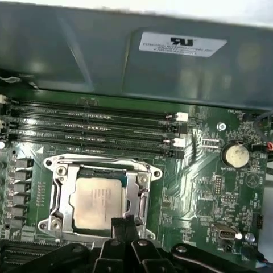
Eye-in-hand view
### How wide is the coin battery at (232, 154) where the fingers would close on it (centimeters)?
2.3

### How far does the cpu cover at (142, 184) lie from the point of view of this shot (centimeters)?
19.0

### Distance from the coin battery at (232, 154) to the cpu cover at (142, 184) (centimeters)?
8.0

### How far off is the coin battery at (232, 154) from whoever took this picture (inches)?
7.5

